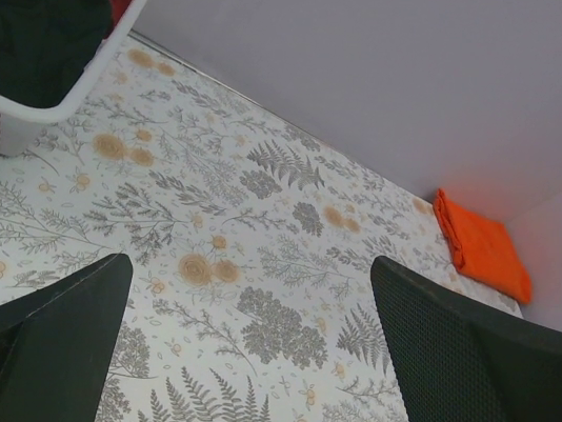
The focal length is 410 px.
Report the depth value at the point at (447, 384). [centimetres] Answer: Approx. 9.4 centimetres.
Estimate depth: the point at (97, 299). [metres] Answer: Approx. 0.117 metres.
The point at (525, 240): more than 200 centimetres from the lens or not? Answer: No.
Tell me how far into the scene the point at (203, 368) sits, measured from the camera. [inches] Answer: Approx. 15.6 inches.
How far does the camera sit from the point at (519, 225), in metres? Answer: Approx. 1.003 metres.
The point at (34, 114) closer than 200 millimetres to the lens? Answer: No.
